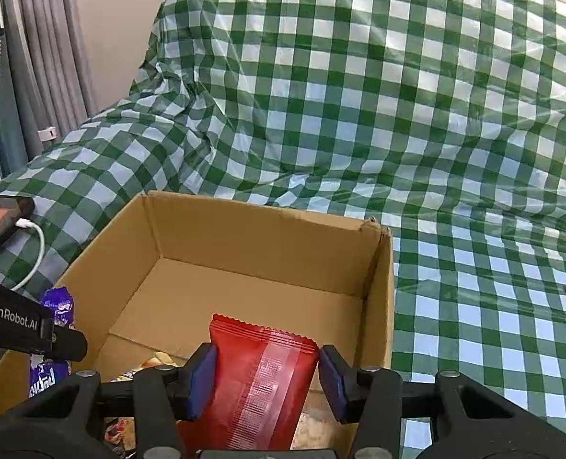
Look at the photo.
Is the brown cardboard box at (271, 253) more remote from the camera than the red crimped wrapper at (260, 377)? yes
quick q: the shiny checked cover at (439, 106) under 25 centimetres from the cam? no
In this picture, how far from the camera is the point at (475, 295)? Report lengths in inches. Roughly 16.9 inches.
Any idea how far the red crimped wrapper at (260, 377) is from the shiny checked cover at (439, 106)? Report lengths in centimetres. It comes to 54.4 centimetres.
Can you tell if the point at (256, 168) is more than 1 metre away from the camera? no
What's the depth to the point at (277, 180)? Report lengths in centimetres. 63.2 centimetres.
